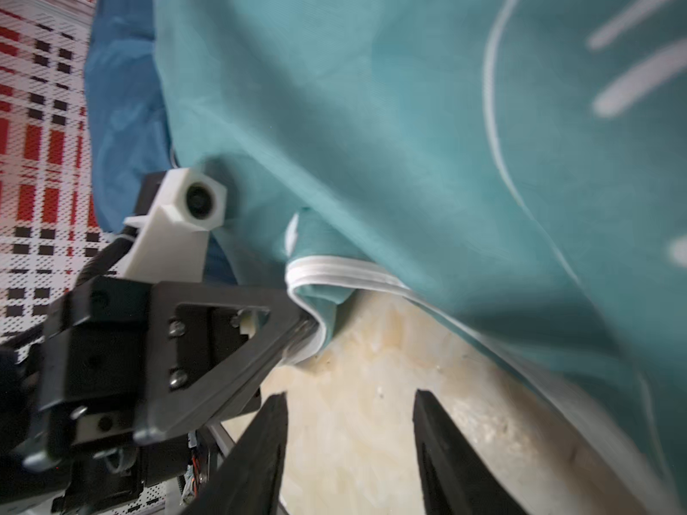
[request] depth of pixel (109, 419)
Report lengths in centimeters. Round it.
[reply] 12 cm.
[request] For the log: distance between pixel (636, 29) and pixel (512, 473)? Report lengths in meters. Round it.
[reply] 0.12 m.
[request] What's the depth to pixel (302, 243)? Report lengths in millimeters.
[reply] 116 mm.
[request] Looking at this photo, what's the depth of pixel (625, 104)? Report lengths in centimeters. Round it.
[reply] 6 cm.
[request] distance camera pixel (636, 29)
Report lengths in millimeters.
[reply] 61 mm.
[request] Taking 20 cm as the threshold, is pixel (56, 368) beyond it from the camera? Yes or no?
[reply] No.
